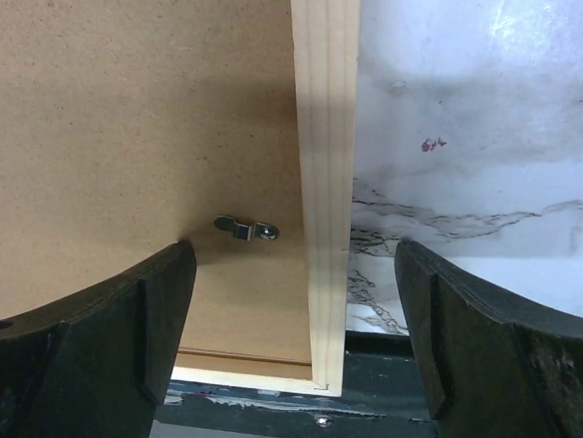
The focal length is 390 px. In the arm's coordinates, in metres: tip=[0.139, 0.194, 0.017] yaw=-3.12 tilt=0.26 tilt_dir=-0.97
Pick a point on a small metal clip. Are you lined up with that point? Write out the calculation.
Small metal clip: at (242, 230)
Going straight down, the gripper lands at: (294, 252)
Offset right in the picture: about -0.018 m
Offset up in the picture: about 0.013 m
Picture right, in the arm's axes = (cos(yaw), sin(yaw)) = (cos(-3.12), sin(-3.12)) = (-1.000, -0.022)
Picture up, in the arm's axes = (-sin(yaw), cos(yaw)) = (0.022, -1.000)
Move = offset right * picture right + offset up * picture up = -0.018 * (-1.000, -0.022) + 0.013 * (0.022, -1.000) = (0.018, -0.013) m
Target = tip + move = (0.139, 0.194) + (0.018, -0.013) = (0.157, 0.181) m
Length of the move = sqrt(0.018^2 + (-0.013)^2) = 0.022 m
Lined up (within 0.02 m)? 0.022 >= 0.02, so no
